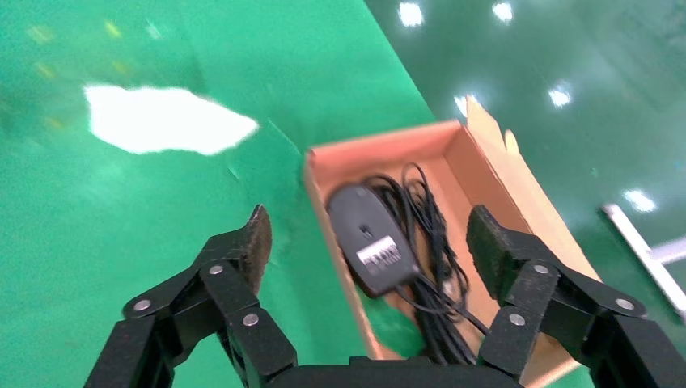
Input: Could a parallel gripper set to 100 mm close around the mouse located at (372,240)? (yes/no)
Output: yes
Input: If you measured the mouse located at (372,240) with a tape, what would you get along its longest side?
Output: Around 0.106 m long.
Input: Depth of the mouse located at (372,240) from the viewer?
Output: 0.323 m, roughly.
